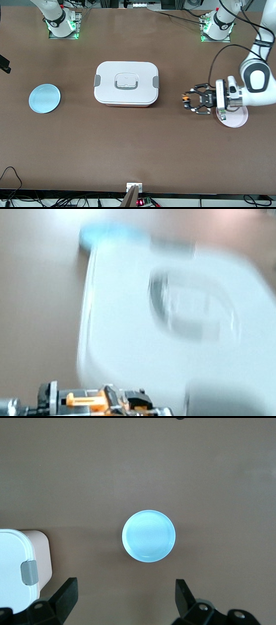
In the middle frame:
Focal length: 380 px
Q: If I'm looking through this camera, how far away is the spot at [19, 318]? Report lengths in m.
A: 0.603 m
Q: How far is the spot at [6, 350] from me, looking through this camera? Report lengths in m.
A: 0.535 m
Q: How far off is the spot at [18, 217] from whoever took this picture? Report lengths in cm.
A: 95.7 cm
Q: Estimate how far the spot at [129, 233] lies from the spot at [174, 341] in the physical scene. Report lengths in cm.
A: 47.8 cm
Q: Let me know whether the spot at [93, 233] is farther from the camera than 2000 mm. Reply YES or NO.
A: NO
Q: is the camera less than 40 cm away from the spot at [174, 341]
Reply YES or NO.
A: NO
